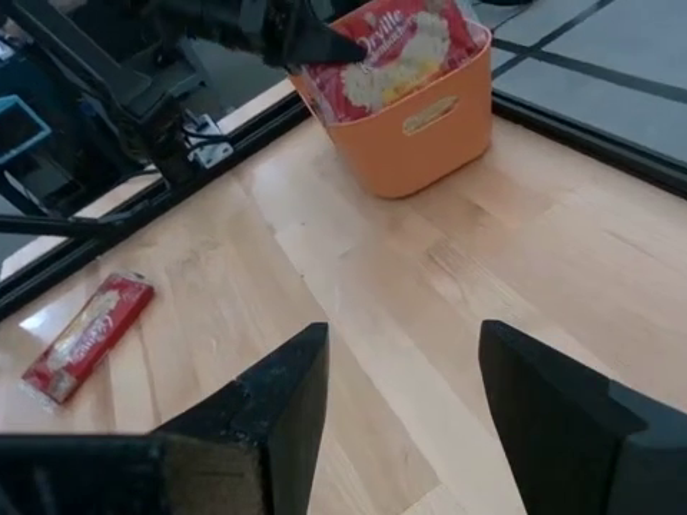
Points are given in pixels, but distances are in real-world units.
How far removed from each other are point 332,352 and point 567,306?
19.9 centimetres

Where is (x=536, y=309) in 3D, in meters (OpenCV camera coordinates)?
(0.154, 0.042, 0.365)

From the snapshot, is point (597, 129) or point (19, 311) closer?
point (597, 129)

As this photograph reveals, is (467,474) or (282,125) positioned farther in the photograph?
(282,125)

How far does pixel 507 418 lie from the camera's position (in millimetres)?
89

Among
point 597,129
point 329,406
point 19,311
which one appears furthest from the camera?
point 19,311

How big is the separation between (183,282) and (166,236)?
119mm

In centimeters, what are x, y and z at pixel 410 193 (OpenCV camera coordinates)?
(7.3, -6.9, 50.3)

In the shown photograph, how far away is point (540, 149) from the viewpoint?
1.579 feet

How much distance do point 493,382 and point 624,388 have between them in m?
0.029

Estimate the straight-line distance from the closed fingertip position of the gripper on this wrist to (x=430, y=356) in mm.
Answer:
279

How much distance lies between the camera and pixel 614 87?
176.5 centimetres

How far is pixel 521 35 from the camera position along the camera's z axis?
89.70 inches

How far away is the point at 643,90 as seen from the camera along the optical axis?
168.8 centimetres

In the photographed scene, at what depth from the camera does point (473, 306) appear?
0.389m

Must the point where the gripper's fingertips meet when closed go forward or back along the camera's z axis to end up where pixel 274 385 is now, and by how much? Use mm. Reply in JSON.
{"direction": "back", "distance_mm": 37}

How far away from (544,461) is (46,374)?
604 mm

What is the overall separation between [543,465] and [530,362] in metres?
0.017

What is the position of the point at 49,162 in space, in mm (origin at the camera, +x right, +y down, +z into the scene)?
(-1517, -491, 2422)

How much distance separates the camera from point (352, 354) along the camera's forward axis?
40.6 cm

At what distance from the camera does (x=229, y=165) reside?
71.2 centimetres

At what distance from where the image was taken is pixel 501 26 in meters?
2.406

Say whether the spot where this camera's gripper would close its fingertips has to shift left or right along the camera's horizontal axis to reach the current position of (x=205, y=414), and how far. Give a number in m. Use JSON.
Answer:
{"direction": "left", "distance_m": 0.033}

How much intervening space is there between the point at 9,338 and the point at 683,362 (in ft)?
2.531

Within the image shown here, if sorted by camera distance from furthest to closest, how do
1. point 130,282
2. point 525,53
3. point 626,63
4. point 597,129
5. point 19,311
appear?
1. point 525,53
2. point 626,63
3. point 19,311
4. point 130,282
5. point 597,129

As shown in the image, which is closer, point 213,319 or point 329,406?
point 329,406

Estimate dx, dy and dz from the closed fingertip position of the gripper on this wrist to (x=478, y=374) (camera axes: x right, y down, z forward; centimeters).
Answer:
(8.9, 7.0, 24.0)
